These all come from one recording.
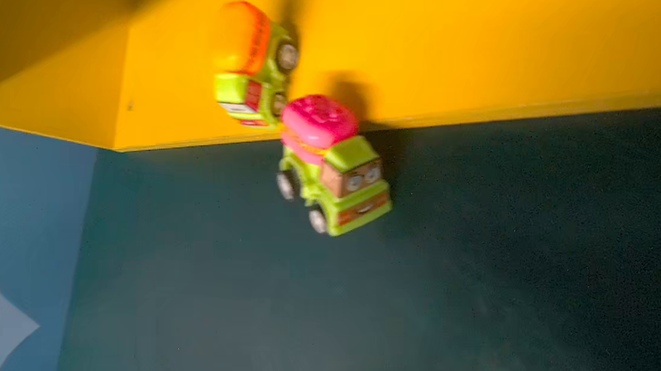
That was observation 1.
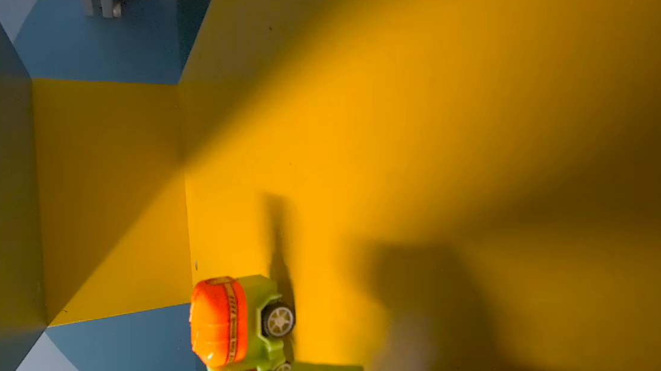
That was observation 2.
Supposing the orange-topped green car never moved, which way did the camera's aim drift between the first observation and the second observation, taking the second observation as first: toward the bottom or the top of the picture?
the bottom

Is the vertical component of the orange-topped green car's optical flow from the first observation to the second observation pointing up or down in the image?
down

